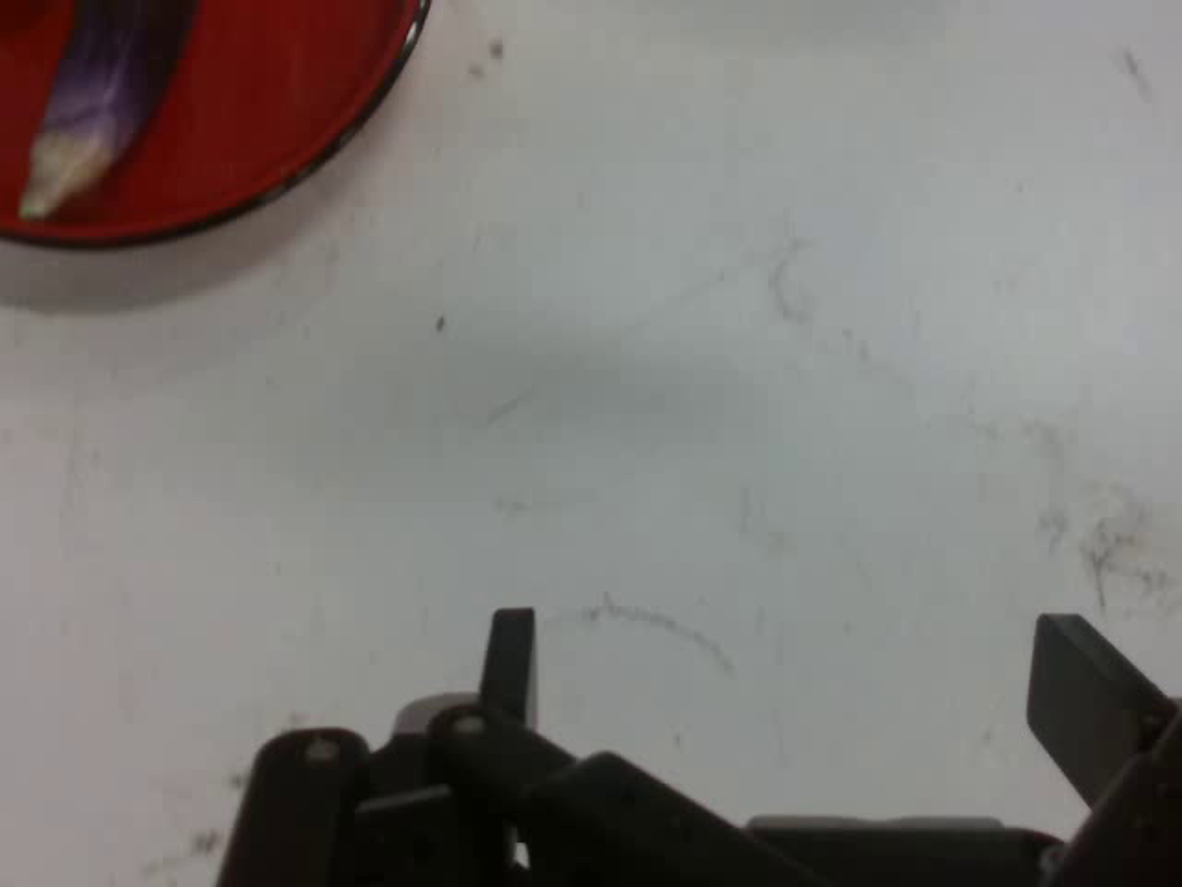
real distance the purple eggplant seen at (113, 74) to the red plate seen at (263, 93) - 54 millimetres.
